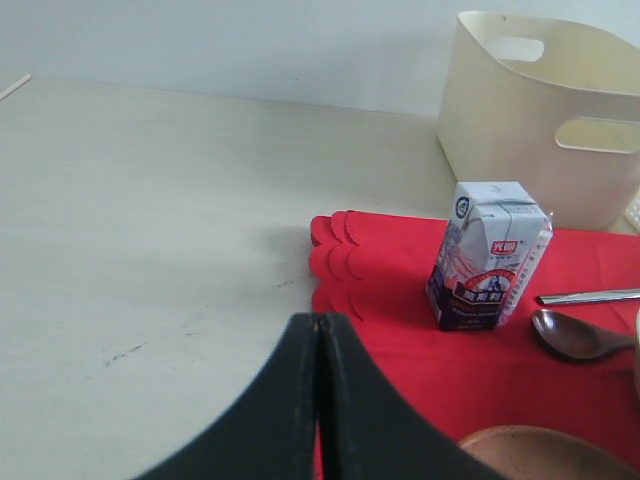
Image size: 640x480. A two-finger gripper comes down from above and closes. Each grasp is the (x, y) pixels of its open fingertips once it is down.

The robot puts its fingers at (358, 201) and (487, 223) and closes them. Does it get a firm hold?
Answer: No

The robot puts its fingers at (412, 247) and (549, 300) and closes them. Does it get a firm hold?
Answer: No

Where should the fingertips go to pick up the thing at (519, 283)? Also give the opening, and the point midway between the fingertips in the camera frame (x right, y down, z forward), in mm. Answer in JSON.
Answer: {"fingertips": [[430, 211], [560, 258]], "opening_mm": 85, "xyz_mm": [115, 10, 324]}

